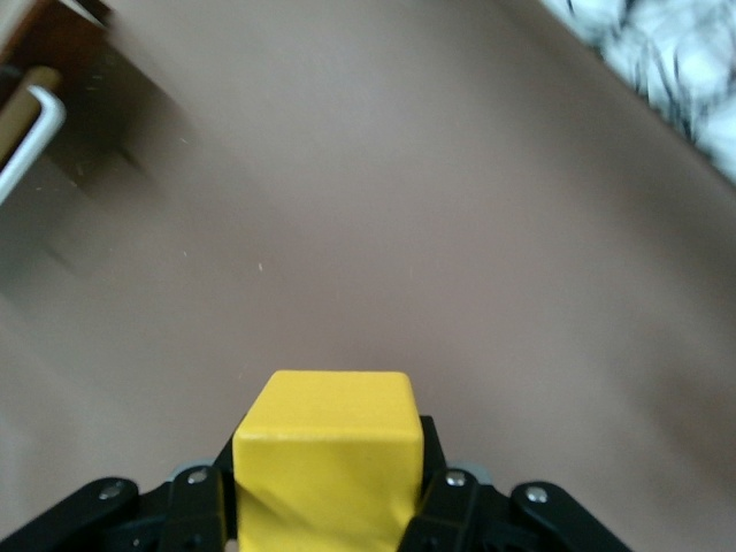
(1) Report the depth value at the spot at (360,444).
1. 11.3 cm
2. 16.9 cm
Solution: 1
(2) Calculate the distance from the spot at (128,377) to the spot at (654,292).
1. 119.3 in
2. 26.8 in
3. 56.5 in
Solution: 2
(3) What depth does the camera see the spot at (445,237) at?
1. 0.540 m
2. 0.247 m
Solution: 1
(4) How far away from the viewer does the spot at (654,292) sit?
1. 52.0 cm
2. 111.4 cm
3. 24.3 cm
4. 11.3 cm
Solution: 1
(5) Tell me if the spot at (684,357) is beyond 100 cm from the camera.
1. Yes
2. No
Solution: 2
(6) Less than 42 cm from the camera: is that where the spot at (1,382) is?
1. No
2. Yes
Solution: 1
